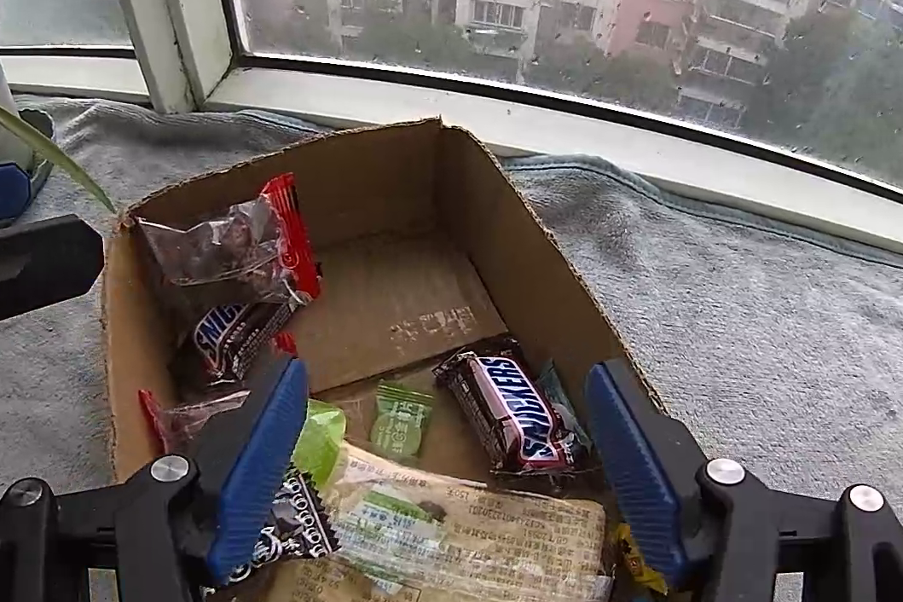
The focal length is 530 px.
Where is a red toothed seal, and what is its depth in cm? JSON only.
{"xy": [292, 238], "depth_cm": 20.7}
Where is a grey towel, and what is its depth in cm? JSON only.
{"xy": [824, 341], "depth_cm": 23.8}
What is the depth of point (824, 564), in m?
0.054
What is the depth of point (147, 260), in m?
0.213
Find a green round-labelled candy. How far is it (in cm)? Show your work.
Location: (403, 418)
Opposite edges: (374, 416), (429, 425)
Size in the image = √((429 − 374)² + (425 − 416)²) = 56 px
Physical size ≈ 2.3 cm
Depth = focal length × physical size ÷ size in the image = 530 × 2.3 ÷ 56 = 21.8 cm
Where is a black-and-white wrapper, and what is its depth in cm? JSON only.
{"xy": [299, 524], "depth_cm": 13.7}
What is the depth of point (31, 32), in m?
0.364
